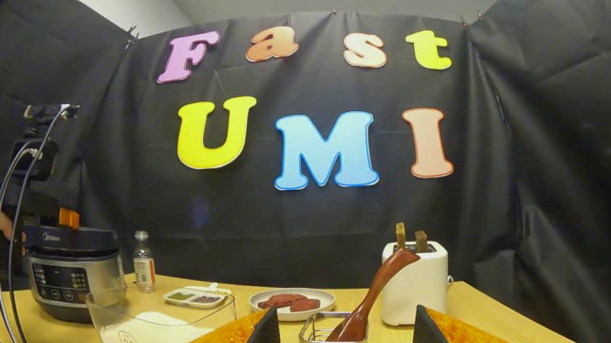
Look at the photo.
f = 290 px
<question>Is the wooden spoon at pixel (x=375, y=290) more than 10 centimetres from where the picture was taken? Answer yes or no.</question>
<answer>yes</answer>
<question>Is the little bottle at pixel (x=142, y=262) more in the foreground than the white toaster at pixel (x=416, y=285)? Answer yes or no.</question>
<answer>no</answer>
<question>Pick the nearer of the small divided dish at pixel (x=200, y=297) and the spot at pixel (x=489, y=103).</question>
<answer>the small divided dish at pixel (x=200, y=297)</answer>
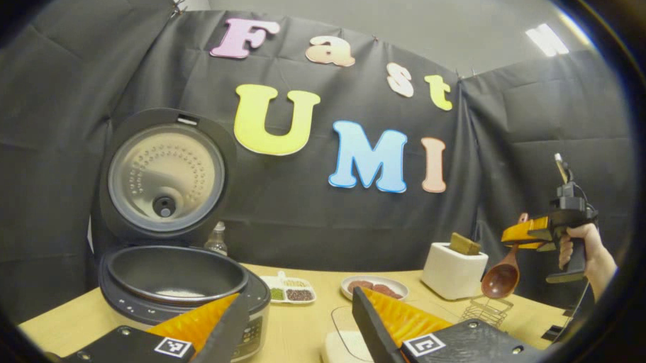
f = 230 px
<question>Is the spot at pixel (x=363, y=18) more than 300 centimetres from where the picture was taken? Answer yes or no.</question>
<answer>no</answer>
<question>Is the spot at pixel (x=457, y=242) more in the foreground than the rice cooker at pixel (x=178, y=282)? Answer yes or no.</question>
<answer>no</answer>
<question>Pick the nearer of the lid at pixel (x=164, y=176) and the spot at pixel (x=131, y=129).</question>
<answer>the spot at pixel (x=131, y=129)</answer>
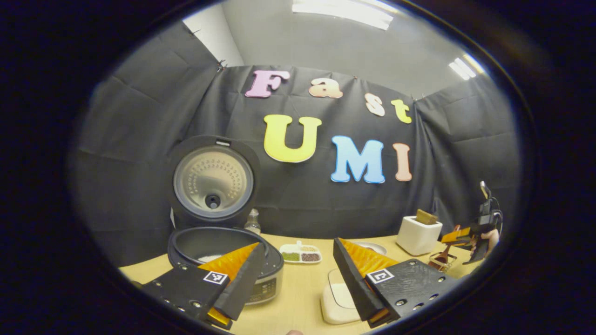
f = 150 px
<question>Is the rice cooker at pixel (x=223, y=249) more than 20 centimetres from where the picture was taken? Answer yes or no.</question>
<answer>yes</answer>
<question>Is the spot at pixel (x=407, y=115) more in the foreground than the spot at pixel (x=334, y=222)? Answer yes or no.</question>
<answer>no</answer>
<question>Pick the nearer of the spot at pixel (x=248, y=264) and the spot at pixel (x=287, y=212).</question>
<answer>the spot at pixel (x=248, y=264)</answer>
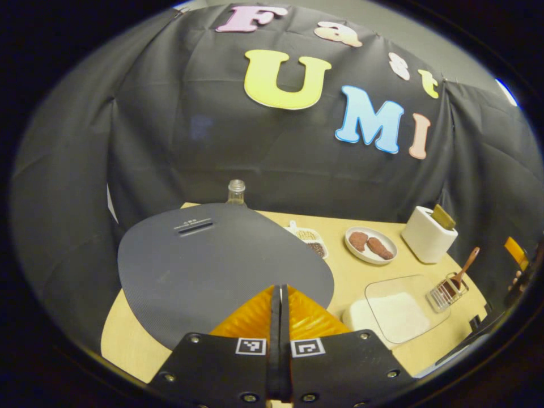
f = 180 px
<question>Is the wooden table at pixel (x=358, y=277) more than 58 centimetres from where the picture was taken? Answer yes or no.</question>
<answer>no</answer>
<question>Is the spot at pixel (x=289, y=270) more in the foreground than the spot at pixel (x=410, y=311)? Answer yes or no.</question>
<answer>yes</answer>
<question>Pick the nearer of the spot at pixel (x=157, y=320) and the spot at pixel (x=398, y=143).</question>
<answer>the spot at pixel (x=157, y=320)</answer>
